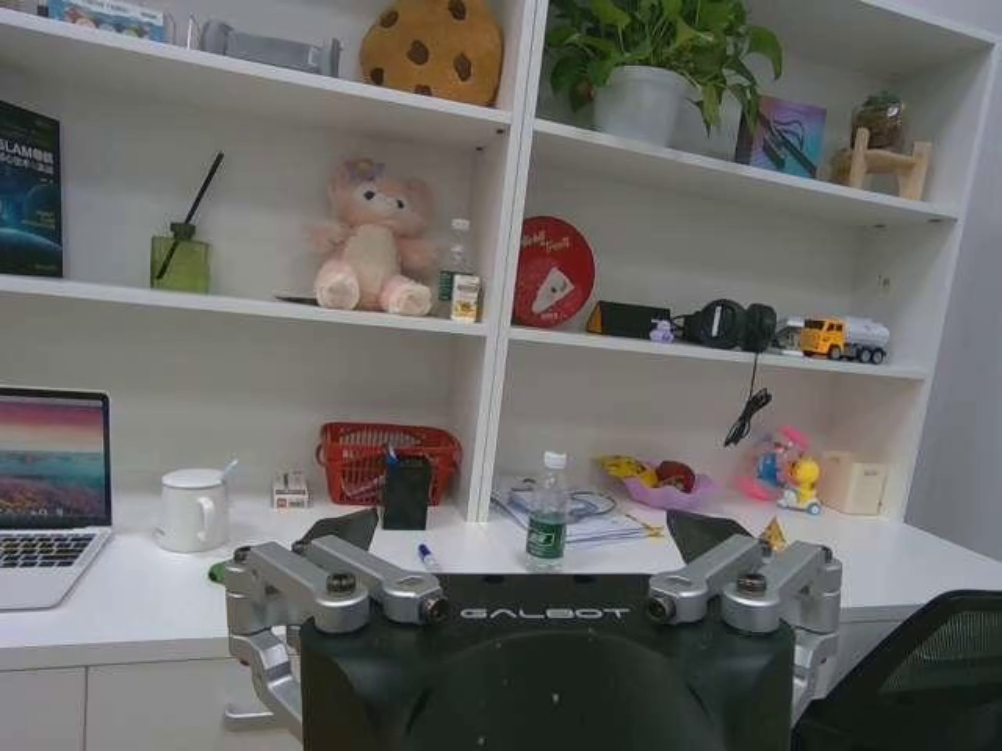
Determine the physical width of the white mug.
8.4 centimeters
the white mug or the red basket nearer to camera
The white mug
